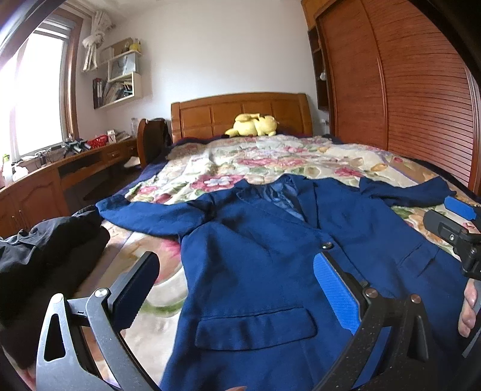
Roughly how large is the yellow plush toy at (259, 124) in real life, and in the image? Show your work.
Real span ~ 37.6 cm
Edges: (233, 125), (277, 124)
Span in pixels = sqrt((277 - 233)**2 + (125 - 124)**2) = 44 px
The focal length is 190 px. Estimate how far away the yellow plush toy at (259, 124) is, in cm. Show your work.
Distance from the camera = focal length * real span / span in pixels = 190 * 37.6 / 44 = 162.4 cm
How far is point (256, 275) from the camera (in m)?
0.24
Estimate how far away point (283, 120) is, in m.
1.68
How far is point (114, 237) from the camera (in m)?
0.38
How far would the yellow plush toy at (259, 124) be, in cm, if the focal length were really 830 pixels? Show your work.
Distance from the camera = focal length * real span / span in pixels = 830 * 37.6 / 44 = 709.3 cm
